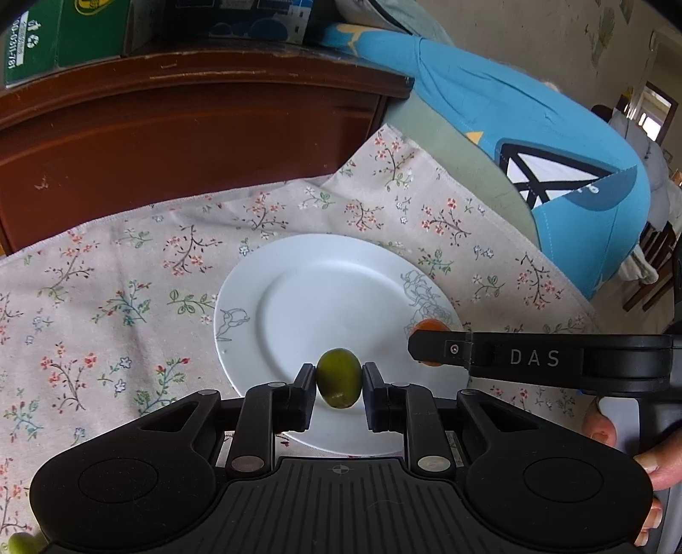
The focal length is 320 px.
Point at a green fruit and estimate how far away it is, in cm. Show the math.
Location: (339, 372)
Edge pixels: (338, 348), (338, 408)
Span in the image = 408 - 348 = 60 px
Real span: about 2.9 cm
Depth = focal length * real span / span in the image = 320 * 2.9 / 60 = 15.5 cm
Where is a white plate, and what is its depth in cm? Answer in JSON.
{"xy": [301, 297], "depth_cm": 25.7}
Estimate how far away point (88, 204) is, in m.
0.22
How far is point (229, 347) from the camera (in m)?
0.20
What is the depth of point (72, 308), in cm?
18.7
